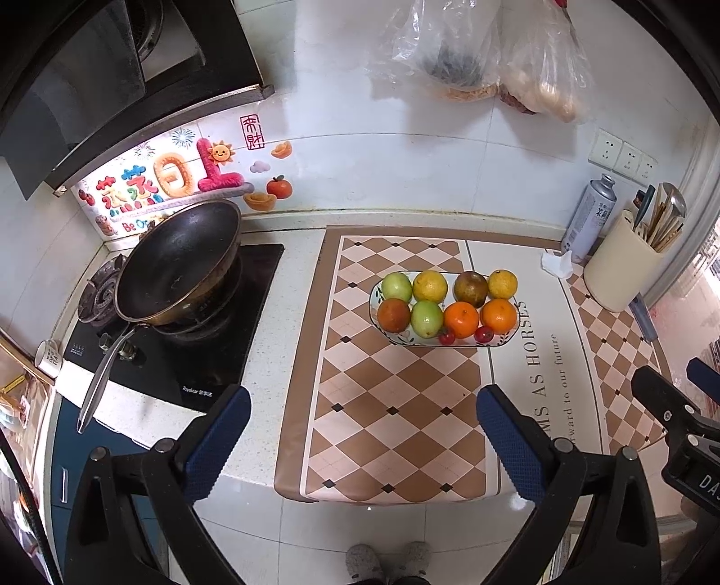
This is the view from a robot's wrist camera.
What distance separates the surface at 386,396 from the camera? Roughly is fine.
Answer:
16 inches
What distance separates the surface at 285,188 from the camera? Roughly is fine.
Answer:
23 inches
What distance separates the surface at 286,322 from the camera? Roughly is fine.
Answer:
20 inches
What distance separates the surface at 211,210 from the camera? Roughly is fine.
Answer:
20 inches
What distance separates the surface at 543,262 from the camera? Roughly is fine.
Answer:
22 inches
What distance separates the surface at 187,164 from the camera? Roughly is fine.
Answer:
20 inches
